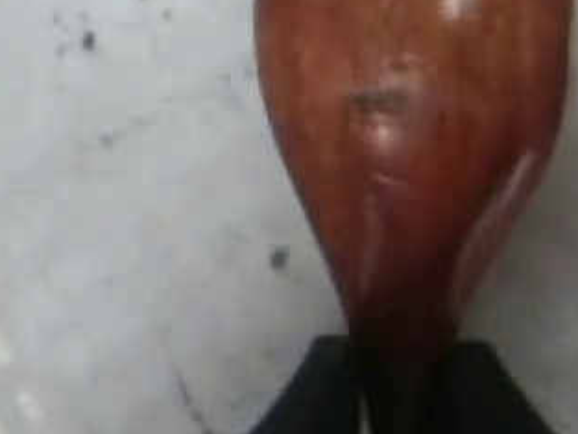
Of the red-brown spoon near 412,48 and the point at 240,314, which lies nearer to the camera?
red-brown spoon near 412,48
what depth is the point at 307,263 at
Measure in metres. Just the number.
0.132
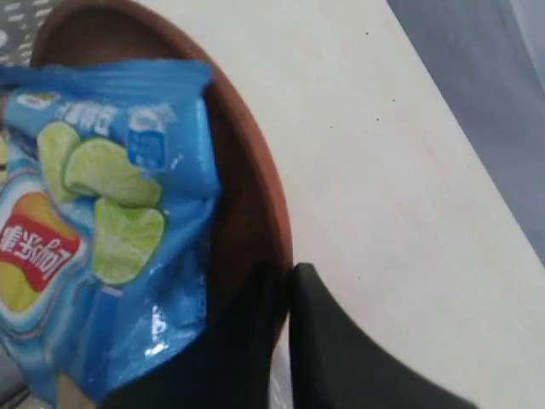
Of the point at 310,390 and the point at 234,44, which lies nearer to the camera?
point at 310,390
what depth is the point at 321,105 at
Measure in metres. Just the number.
0.285
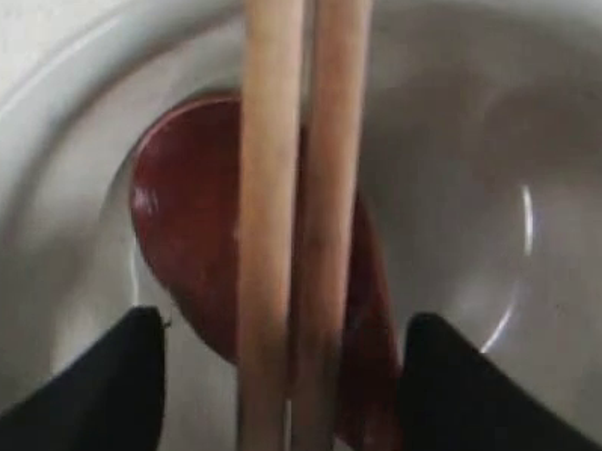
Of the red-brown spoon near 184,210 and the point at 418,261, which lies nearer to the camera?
red-brown spoon near 184,210
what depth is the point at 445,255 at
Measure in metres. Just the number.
0.154
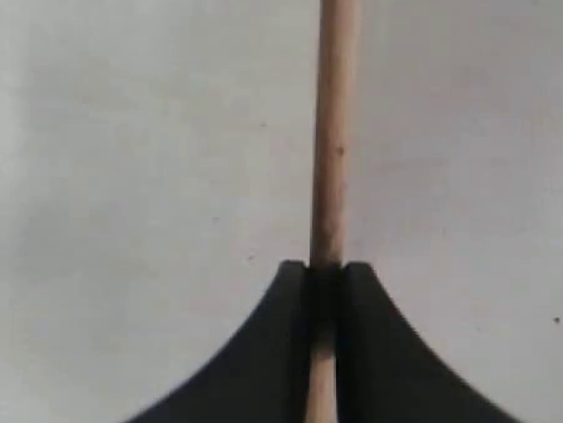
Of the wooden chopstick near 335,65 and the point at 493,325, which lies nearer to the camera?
wooden chopstick near 335,65
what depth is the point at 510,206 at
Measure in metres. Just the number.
0.137
